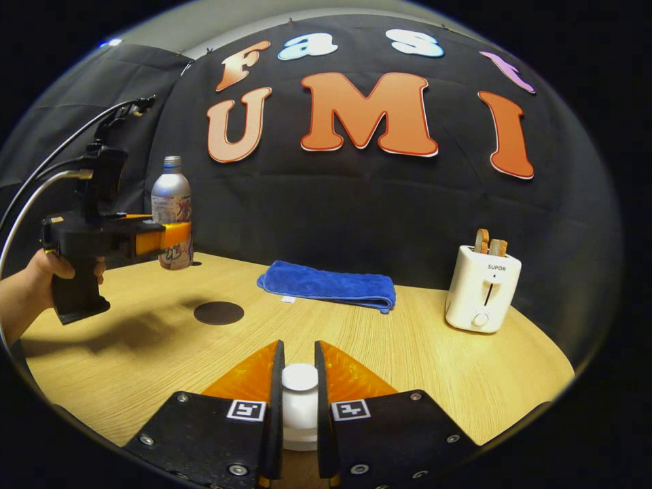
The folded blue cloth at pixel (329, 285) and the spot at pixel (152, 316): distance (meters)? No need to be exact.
about 0.41 m
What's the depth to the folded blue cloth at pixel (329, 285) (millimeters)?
about 528 mm
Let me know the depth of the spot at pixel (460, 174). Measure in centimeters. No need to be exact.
about 46 cm
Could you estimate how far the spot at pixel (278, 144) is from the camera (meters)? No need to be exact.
about 0.59 m
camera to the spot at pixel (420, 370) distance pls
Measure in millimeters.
about 233 mm
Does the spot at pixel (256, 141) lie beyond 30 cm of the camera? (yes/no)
yes
